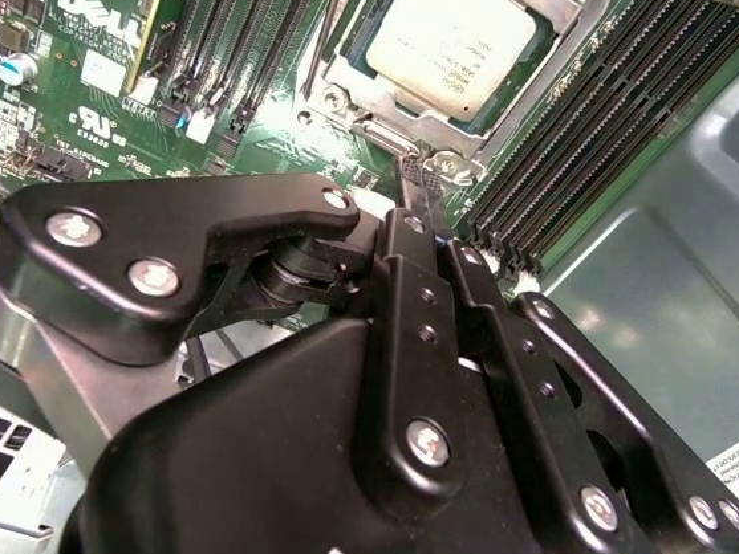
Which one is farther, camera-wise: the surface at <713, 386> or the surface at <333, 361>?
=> The surface at <713, 386>
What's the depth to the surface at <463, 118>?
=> 17.5 centimeters
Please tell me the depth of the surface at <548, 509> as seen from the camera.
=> 7.1 centimeters
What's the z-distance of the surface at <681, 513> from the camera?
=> 8.7 centimeters
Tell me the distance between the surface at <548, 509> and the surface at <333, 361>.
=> 3.6 centimeters
